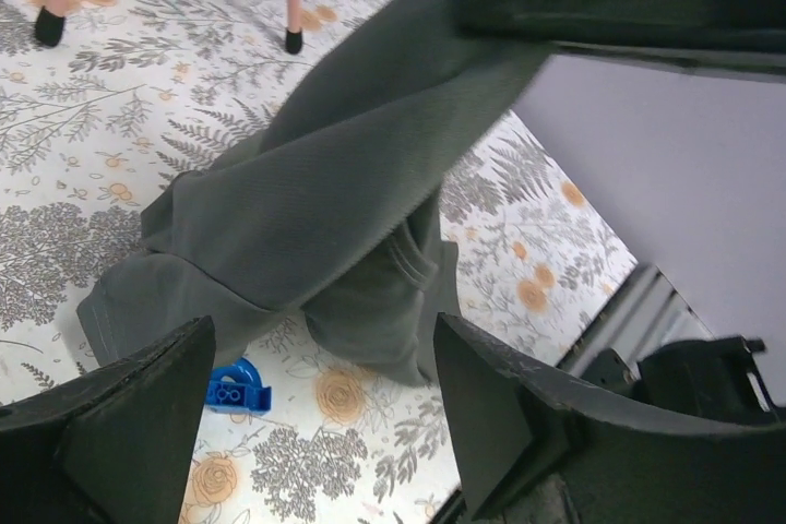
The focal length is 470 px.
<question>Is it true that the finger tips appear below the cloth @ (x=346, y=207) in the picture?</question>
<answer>yes</answer>
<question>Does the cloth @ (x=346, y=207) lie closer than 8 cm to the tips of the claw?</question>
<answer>yes</answer>
